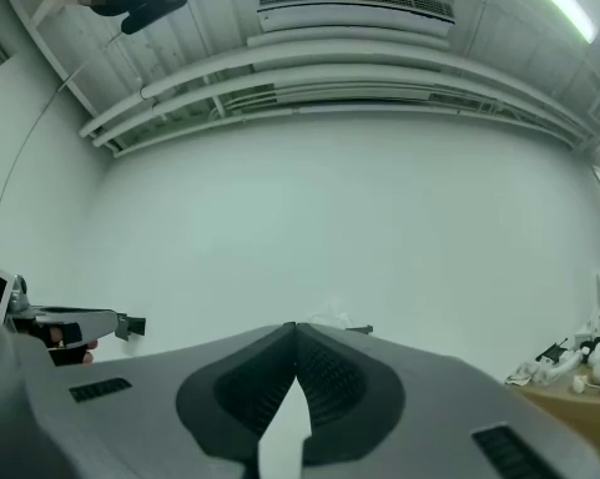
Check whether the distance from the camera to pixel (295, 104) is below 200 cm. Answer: Yep
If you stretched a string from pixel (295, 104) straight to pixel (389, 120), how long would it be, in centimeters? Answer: 85.2
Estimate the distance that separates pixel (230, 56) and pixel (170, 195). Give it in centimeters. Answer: 116.7
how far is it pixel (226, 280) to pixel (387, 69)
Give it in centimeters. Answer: 186.7
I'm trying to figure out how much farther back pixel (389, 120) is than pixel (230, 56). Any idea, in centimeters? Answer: 42.3
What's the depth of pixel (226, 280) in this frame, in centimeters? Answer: 101.1
